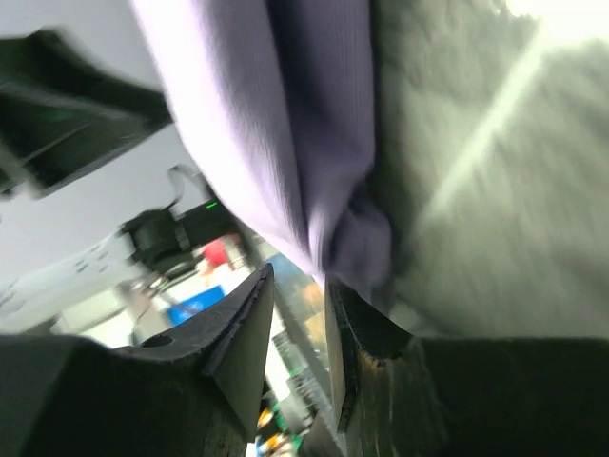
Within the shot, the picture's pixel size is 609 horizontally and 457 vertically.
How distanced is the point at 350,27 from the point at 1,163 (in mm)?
272

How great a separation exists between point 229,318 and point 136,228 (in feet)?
1.663

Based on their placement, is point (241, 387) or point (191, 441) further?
point (241, 387)

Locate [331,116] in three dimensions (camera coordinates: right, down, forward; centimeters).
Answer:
(0.4, -2.4, 8.1)

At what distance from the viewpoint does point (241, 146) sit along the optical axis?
91 millimetres

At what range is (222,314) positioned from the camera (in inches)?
3.65

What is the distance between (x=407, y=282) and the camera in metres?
0.099

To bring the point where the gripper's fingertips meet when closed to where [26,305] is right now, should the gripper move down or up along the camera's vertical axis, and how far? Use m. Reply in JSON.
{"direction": "down", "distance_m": 0.086}

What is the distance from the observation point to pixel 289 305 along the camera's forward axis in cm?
43.1

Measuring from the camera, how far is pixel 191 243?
56.6 cm

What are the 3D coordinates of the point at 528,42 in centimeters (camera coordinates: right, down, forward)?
(2.4, -2.0, 4.0)

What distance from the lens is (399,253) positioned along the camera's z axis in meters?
0.095

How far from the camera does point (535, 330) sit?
60 millimetres

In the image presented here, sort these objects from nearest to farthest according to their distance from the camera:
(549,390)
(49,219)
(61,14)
(549,390), (61,14), (49,219)

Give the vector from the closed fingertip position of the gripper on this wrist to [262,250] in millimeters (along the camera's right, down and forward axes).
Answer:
(-55, 11, 303)

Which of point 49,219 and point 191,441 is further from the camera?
point 49,219

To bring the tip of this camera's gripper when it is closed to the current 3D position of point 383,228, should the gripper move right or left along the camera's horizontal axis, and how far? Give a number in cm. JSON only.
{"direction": "right", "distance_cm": 2.3}

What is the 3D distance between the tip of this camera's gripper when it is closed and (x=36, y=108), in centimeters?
20.2

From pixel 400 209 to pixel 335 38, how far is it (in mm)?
38

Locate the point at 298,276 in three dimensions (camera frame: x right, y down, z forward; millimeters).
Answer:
(-11, 38, 286)

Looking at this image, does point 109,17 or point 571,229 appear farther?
point 109,17

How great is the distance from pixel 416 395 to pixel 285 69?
7.3cm

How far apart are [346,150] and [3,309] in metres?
0.589

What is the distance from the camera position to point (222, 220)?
0.580 meters

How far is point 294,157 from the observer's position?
0.296 ft

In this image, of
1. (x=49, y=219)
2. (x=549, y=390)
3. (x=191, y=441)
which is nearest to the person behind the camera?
(x=549, y=390)
